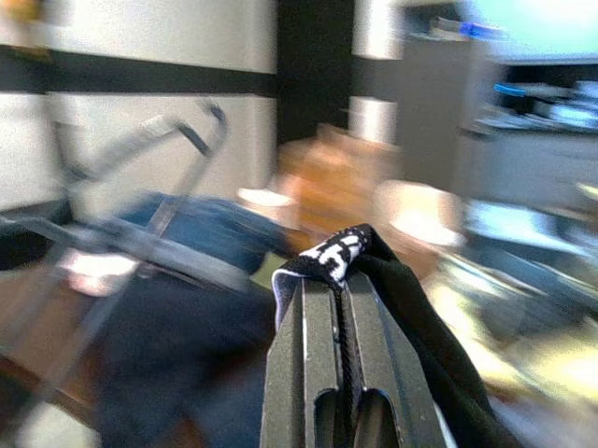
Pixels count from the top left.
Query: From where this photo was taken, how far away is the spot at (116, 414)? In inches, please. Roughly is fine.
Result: 15 in.
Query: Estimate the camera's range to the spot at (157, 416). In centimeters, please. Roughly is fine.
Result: 37 cm.
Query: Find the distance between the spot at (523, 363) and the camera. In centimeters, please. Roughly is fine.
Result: 45 cm.
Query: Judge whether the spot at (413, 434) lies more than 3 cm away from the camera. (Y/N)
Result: Y.
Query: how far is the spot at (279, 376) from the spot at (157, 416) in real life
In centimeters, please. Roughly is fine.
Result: 37 cm.
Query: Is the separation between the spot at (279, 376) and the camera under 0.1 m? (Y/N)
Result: Y.
